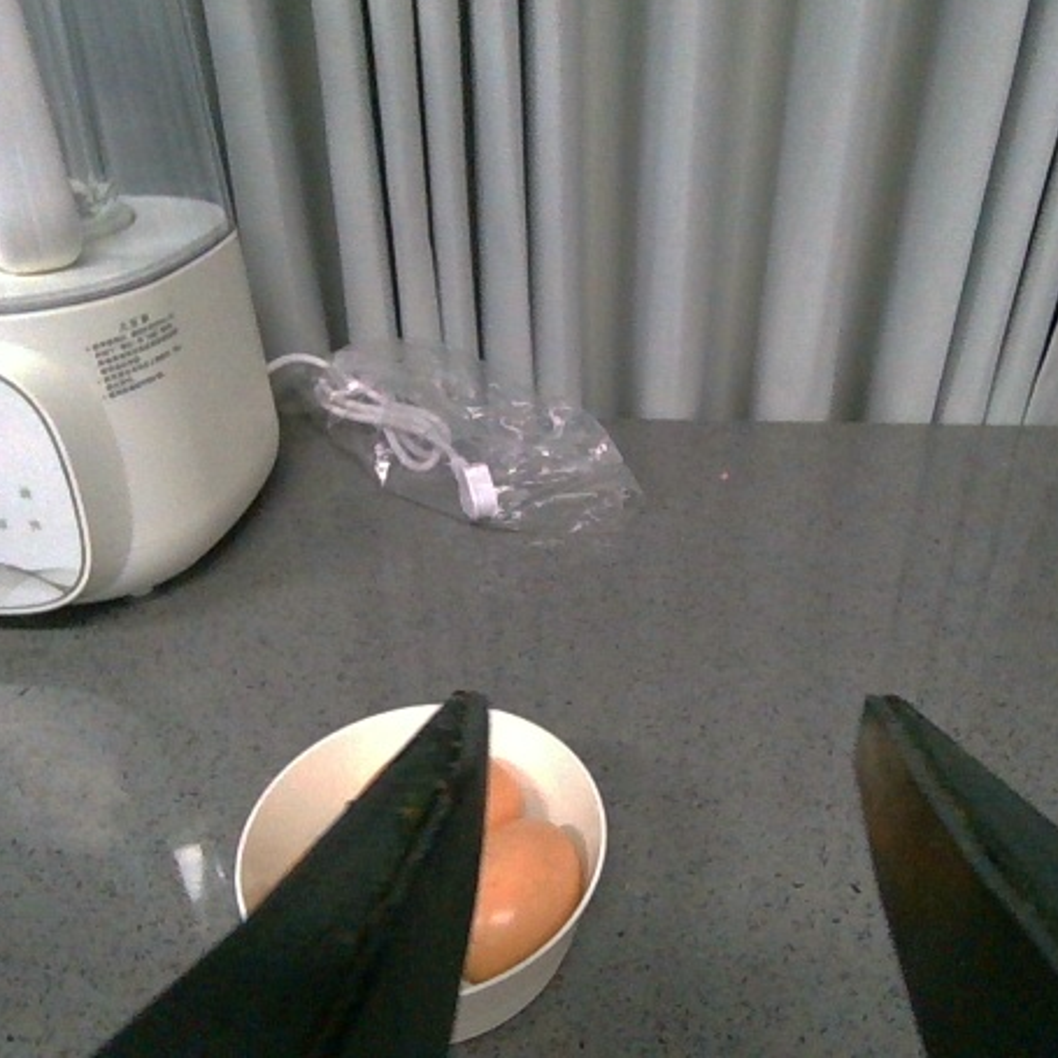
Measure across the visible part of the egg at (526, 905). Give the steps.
Actual size ≈ 4.5 cm
Endpoints: (517, 963), (540, 821)
Size in pixels = √((540 − 517)² + (963 − 821)²) = 144 px
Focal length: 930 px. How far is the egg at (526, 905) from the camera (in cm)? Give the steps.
Distance from the camera = focal length × actual size ÷ size in pixels = 930 × 4.5 ÷ 144 = 29.1 cm
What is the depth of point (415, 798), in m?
0.081
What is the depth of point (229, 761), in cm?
39.0
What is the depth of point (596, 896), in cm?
33.3
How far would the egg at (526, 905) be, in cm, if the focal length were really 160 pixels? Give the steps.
Distance from the camera = focal length × actual size ÷ size in pixels = 160 × 4.5 ÷ 144 = 5.0 cm
